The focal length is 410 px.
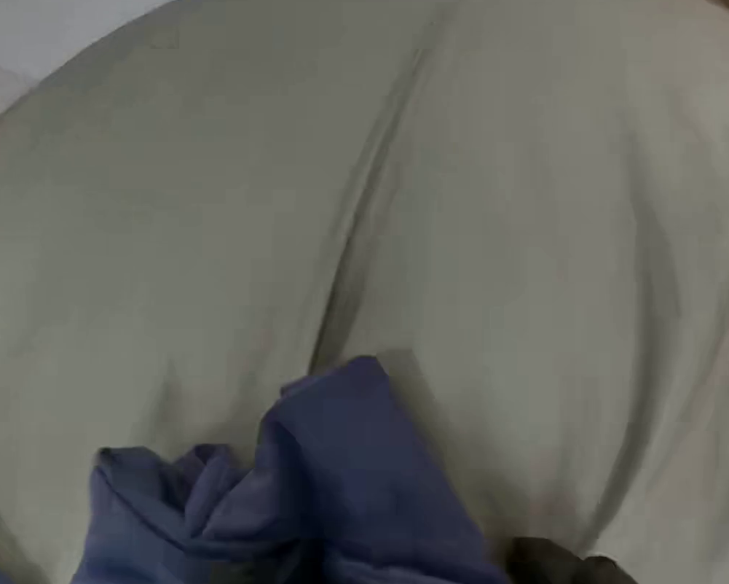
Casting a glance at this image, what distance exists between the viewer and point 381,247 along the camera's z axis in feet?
0.444

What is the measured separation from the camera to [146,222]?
0.177 m

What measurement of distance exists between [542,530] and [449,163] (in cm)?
12.7

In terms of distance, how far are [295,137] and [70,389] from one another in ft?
0.466

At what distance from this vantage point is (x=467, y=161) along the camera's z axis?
15.1 cm

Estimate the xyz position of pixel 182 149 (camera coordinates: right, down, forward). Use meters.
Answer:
(-0.098, -0.080, 0.206)

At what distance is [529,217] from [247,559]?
130mm

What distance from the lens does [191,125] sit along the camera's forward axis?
220mm

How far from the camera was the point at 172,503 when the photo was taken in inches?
3.73

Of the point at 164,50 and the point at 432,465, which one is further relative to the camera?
the point at 164,50

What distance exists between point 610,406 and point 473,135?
4.61 inches

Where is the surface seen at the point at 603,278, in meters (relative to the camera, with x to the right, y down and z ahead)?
(0.072, -0.007, 0.113)

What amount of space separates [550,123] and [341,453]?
15.3 cm

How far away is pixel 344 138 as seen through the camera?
17.4 cm

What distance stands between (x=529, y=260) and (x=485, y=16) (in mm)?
213

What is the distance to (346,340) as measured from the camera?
11.9cm

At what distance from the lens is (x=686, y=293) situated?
104 mm

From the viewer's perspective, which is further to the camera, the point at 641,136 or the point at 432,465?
the point at 641,136

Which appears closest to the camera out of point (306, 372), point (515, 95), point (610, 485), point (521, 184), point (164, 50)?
point (610, 485)

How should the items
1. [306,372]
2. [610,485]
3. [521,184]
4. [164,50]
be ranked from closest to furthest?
1. [610,485]
2. [306,372]
3. [521,184]
4. [164,50]

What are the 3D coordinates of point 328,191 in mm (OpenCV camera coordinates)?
(-14, -38, 156)

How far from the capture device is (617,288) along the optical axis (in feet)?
0.360
